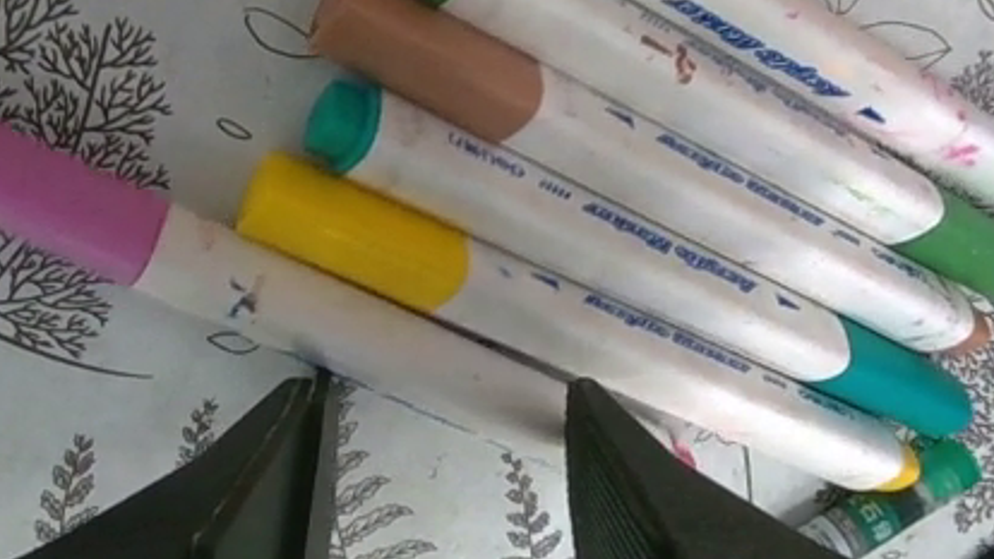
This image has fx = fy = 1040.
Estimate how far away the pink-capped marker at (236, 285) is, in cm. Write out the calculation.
Actual size: about 1.1 cm
Edges: (219, 324), (255, 245)
Apparent size = sqrt((255 - 219)^2 + (324 - 245)^2) = 87 px
Distance = focal length * actual size / apparent size = 1040 * 1.1 / 87 = 13.1 cm
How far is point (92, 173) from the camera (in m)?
0.13
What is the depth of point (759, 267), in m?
0.16
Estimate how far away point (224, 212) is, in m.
0.14
